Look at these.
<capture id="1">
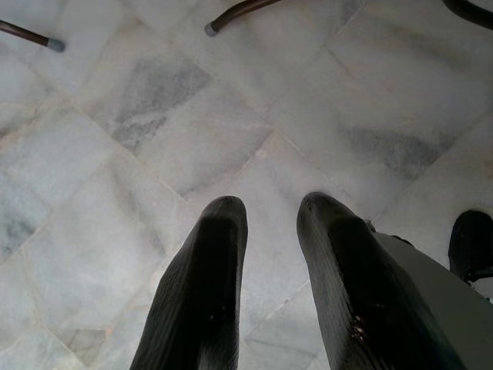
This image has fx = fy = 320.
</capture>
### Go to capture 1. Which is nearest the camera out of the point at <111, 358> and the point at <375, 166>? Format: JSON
{"result": "point at <375, 166>"}

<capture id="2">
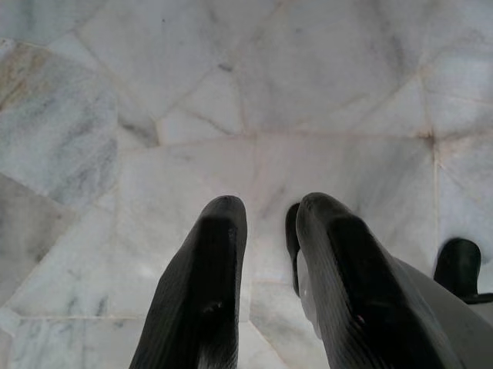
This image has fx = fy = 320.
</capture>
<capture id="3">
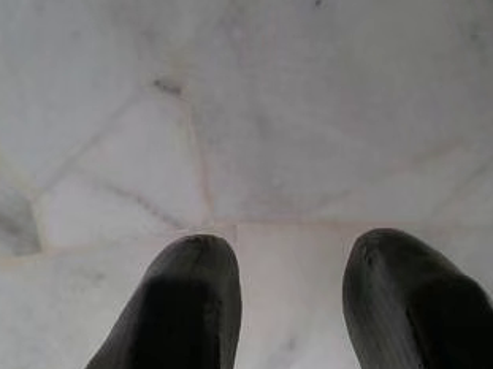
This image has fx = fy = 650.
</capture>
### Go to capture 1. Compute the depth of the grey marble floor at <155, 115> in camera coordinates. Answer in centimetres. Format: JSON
{"result_cm": 71.3}

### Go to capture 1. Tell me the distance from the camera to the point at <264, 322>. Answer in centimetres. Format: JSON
{"result_cm": 66.5}

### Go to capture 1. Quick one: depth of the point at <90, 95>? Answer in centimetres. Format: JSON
{"result_cm": 74.5}

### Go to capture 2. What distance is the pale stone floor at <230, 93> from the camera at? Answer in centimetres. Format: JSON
{"result_cm": 69.8}

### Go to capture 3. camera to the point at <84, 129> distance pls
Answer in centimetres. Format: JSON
{"result_cm": 71.6}

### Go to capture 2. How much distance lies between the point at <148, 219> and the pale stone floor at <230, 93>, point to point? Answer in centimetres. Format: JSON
{"result_cm": 33.9}

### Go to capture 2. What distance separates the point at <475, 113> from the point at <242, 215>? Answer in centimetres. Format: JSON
{"result_cm": 74.5}

